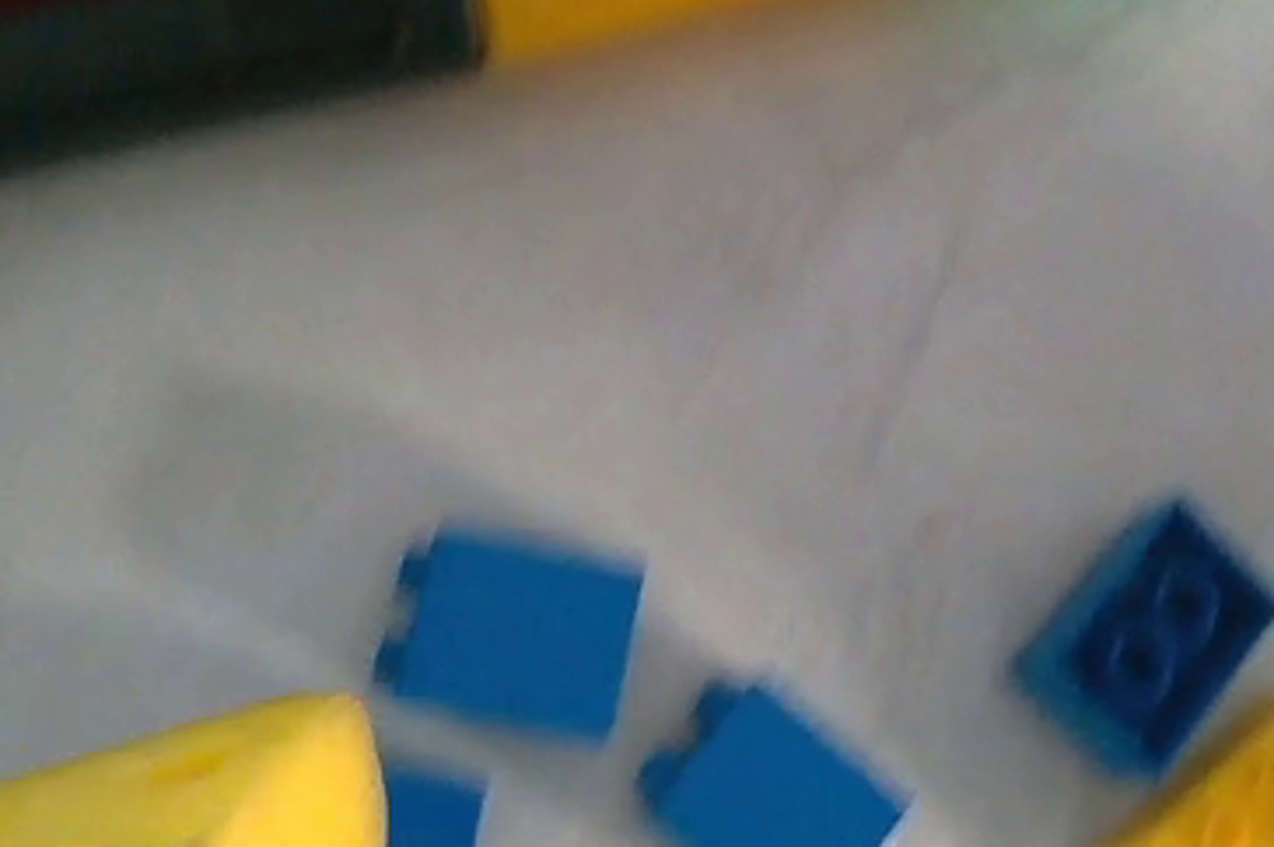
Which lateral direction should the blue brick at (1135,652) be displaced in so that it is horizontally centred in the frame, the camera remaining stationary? left
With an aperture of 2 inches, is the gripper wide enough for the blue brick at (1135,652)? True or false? True.
